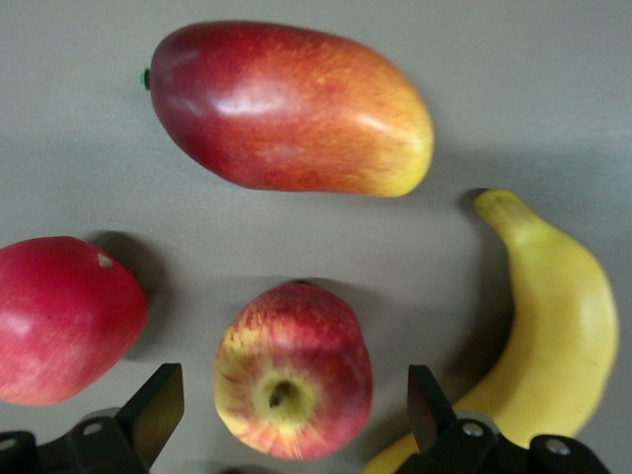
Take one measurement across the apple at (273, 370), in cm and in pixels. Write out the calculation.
True size: about 6.5 cm
Endpoints: (214, 370), (370, 370)
Size in the image = 370 - 214 = 156 px
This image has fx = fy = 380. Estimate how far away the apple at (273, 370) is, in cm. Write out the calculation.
Distance from the camera = focal length * true size / size in the image = 380 * 6.5 / 156 = 15.8 cm
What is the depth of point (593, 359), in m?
0.17
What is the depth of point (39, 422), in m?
0.25
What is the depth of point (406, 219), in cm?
19.6
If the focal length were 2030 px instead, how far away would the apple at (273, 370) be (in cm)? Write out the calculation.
Distance from the camera = focal length * true size / size in the image = 2030 * 6.5 / 156 = 84.6 cm
